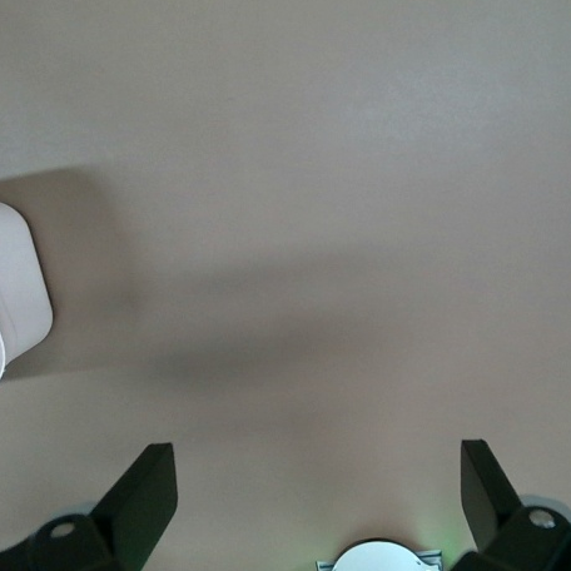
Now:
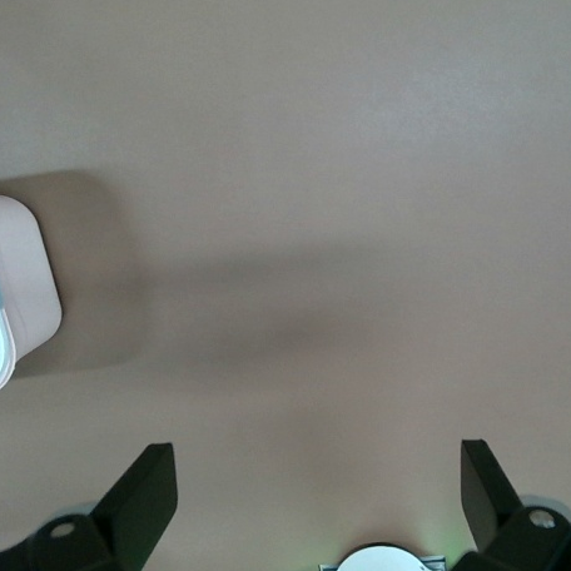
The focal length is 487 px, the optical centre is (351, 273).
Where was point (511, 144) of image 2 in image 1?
[495, 139]
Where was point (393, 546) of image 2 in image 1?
[390, 541]
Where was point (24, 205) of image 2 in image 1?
[14, 210]
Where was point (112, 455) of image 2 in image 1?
[107, 456]
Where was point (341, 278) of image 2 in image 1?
[330, 276]
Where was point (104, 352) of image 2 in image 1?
[97, 354]
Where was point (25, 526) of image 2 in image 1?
[22, 529]
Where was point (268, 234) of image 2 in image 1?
[257, 233]
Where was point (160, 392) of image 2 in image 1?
[154, 392]
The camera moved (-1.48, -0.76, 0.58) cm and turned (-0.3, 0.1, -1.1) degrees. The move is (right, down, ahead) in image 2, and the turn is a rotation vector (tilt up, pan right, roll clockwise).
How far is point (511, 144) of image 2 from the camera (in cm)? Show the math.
Same point in image 1: (495, 139)
Lens distortion: small
Without the rotation = (495, 139) rotated by (0.3, -0.1, 1.1) degrees = (497, 139)
Disparity in x = 497 - 511 = -14 px
Pixels from centre = 497 - 351 = 146 px
Depth = (focal length × move right - pixels from centre × move ahead) / disparity = (487 × (-1.48) - 146 × 0.58) / (-14) = (-720.76 - 84.68) / (-14) = -805.44 / (-14) = 57.5 cm
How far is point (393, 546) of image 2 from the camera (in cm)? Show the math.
Same point in image 1: (390, 541)
Lens distortion: small
Without the rotation = (390, 541) rotated by (0.3, -0.1, 1.1) degrees = (384, 538)
Disparity in x = 384 - 393 = -9 px, too small to triangulate
Estimated depth ≈ 70.4 cm
